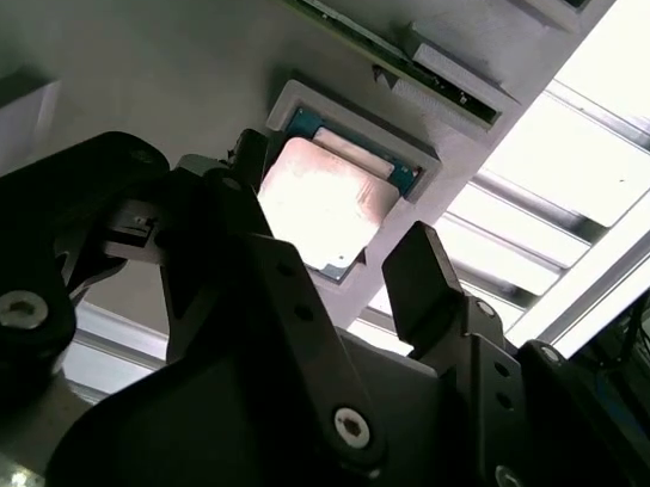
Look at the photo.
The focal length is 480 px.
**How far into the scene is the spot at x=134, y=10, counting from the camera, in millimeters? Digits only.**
142

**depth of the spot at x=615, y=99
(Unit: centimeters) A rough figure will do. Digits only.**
16

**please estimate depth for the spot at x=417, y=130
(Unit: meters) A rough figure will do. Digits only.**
0.16

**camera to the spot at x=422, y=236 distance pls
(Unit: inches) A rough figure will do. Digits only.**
6

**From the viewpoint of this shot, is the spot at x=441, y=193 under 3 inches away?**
No.

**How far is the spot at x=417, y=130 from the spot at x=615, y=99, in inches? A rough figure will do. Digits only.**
3

